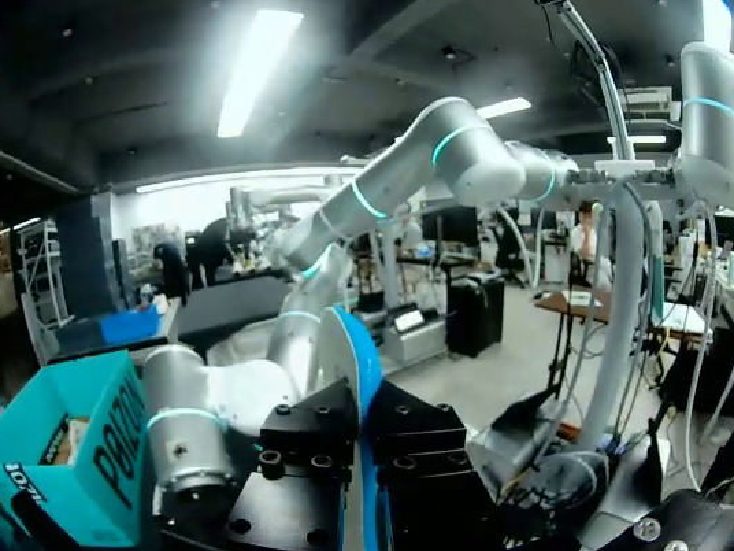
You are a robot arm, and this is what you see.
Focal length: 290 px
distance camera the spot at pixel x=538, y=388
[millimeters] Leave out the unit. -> 1529
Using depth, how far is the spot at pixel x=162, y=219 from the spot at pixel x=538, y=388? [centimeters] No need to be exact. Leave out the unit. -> 523
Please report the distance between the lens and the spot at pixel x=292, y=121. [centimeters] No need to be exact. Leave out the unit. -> 360
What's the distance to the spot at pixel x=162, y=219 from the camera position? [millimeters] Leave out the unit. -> 3780
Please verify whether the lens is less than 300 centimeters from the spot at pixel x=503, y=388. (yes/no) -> yes
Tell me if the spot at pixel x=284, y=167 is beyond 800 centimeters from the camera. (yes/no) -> no
